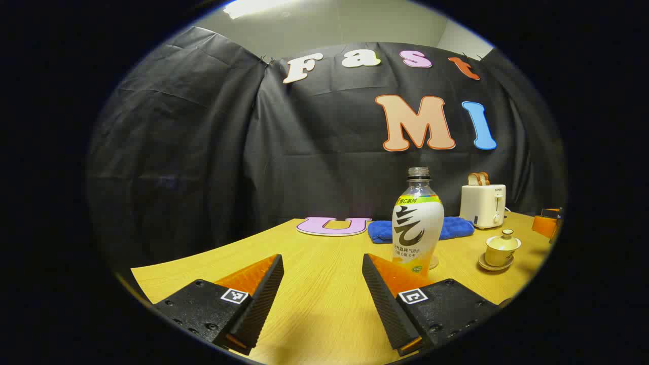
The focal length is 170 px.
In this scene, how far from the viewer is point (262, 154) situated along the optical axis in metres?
0.75

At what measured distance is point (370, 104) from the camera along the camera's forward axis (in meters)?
0.65

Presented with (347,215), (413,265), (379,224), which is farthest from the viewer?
(347,215)

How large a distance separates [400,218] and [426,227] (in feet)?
0.13

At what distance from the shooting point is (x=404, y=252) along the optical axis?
19.1 centimetres

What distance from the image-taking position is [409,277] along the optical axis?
0.09 metres

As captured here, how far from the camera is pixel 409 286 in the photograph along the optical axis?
0.250 feet

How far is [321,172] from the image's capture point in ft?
2.42

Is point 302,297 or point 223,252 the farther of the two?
point 223,252

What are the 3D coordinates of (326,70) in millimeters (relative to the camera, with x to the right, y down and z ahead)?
(4, -757, 710)

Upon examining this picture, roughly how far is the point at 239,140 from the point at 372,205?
0.73 m

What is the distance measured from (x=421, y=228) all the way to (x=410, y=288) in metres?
0.12

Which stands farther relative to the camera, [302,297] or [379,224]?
[379,224]

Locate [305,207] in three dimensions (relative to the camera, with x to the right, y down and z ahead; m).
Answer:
(-0.093, 0.114, 0.758)

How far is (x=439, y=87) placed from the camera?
1.713 ft

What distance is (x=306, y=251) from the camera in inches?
15.08

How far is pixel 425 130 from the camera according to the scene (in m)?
0.57

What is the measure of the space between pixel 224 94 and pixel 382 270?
94.6 centimetres

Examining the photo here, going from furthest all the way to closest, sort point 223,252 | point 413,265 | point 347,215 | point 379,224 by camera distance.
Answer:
point 347,215, point 379,224, point 223,252, point 413,265

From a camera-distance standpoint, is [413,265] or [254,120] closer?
[413,265]

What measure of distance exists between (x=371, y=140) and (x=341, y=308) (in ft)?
2.22

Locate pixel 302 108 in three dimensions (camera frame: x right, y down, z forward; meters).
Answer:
(-0.120, -0.458, 0.753)

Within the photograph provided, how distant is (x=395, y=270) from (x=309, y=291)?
0.604 feet
